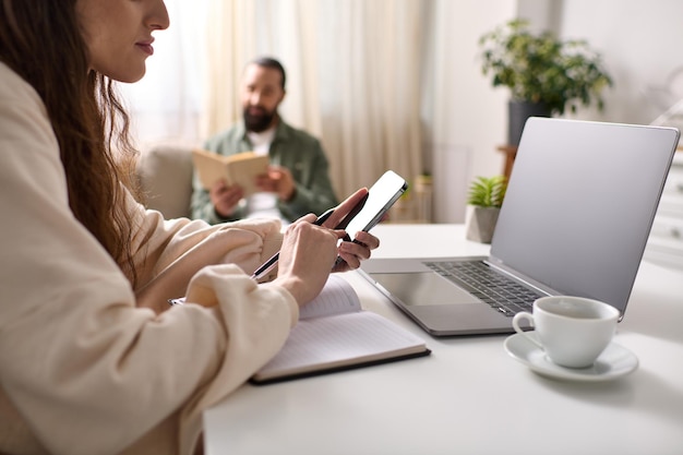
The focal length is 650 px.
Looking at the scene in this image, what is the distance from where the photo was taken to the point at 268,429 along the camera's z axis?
0.58 meters

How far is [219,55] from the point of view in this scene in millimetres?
3189

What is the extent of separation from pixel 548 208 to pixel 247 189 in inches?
57.9

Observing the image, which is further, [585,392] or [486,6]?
[486,6]

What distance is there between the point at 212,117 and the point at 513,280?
2457mm

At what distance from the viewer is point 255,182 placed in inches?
93.4

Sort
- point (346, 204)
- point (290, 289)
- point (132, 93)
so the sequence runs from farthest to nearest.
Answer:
point (132, 93) → point (346, 204) → point (290, 289)

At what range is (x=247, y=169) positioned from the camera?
2.27m

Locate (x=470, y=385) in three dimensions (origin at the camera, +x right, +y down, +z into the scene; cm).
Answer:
(13, 16, 67)

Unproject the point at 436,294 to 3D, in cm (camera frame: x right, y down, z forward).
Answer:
(14, 10, 96)

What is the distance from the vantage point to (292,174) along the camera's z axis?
291 cm

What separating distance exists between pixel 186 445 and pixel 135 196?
680 millimetres

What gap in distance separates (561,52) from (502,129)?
1.46 feet

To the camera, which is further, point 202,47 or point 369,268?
point 202,47

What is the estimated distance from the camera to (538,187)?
1.10 m

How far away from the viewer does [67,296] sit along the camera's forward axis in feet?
1.94

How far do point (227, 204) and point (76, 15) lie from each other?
160cm

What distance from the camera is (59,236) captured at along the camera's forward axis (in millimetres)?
615

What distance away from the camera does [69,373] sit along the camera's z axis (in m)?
0.59

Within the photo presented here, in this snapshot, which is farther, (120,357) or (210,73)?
(210,73)

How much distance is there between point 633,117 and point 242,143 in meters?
1.62

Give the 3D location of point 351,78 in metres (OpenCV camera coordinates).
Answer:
(0.06, -0.80, 3.52)

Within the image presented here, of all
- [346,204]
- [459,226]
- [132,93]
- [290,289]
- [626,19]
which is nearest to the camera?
[290,289]
